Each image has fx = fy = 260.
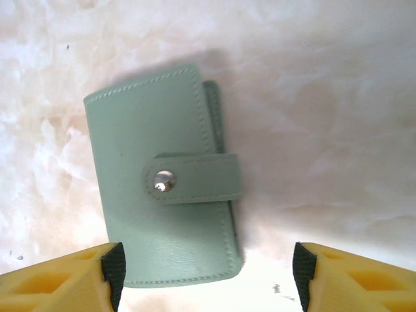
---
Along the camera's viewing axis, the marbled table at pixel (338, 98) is 12.2 centimeters out.
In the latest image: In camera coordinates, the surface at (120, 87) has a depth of 13.2 centimeters.
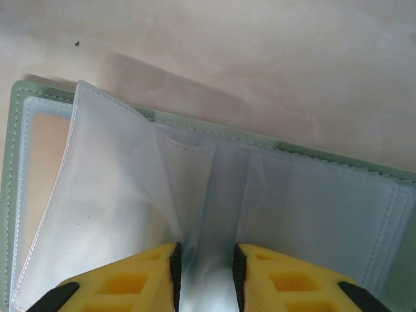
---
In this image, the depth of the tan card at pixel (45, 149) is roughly 9.8 centimeters.
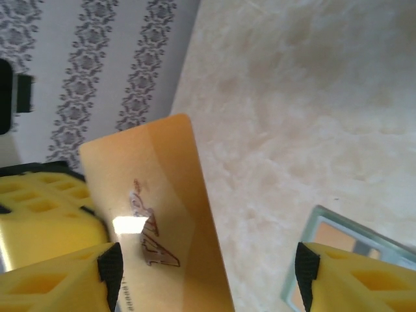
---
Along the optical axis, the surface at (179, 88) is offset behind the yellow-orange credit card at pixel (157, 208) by 52.1 centimeters.
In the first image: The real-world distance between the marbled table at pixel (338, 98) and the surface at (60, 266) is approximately 13.0 centimeters.
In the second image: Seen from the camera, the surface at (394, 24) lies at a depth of 7.4 centimeters.
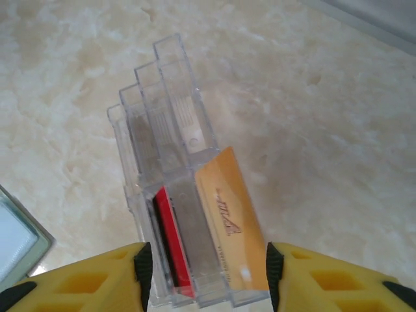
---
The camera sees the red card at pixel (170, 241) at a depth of 19.6 centimeters.
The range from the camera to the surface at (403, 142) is 25.9 centimeters.
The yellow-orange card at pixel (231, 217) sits 16.8 centimeters from the camera.
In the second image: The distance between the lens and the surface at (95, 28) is 9.1 centimeters.
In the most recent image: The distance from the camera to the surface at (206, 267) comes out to 24.2 centimeters.
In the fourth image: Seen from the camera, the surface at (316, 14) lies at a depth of 30.6 centimeters.
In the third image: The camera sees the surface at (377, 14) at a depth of 23.9 centimeters.
